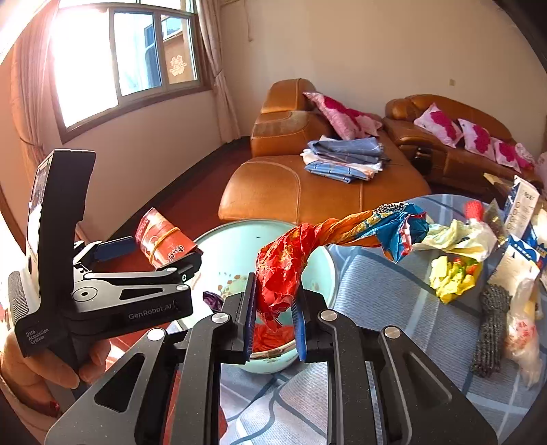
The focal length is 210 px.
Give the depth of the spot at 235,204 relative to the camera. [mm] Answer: That's 933 millimetres.
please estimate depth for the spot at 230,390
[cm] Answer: The spot at 230,390 sits about 33.4 centimetres away.
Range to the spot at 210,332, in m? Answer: About 0.067 metres from the camera.
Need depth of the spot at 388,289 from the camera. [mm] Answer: Looks like 199 millimetres.
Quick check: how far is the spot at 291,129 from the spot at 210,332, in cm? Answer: About 121.4 centimetres, straight-line.
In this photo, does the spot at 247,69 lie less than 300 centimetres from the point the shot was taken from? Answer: yes
